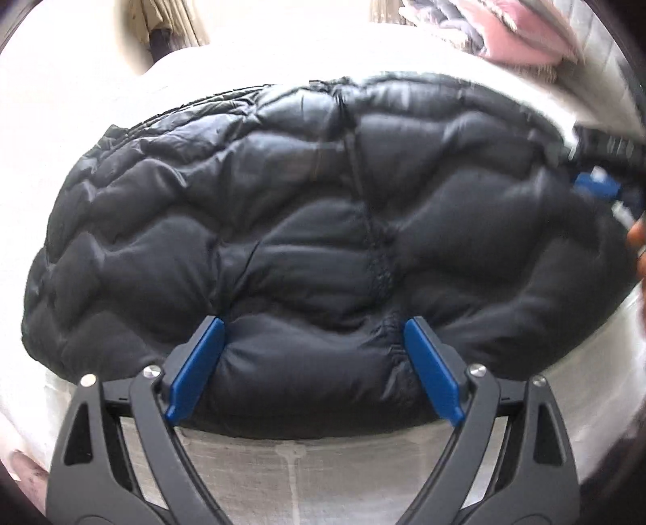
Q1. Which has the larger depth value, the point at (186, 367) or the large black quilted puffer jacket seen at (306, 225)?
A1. The large black quilted puffer jacket seen at (306, 225)

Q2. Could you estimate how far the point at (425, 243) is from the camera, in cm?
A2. 10.4 cm

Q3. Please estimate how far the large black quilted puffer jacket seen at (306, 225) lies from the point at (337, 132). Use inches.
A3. 2.4 in

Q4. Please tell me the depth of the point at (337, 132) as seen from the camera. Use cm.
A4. 12.8 cm

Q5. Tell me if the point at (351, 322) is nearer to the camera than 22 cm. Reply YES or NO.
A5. YES

